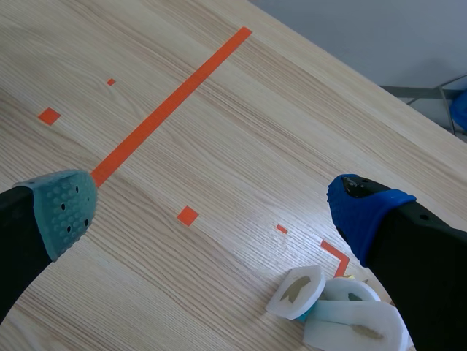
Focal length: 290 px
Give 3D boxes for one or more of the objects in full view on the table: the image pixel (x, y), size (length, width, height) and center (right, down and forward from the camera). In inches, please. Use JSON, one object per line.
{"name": "white plastic container", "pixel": [302, 287], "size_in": [2.3, 0.7, 3.4], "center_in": [2.5, 4.9, 11.9]}

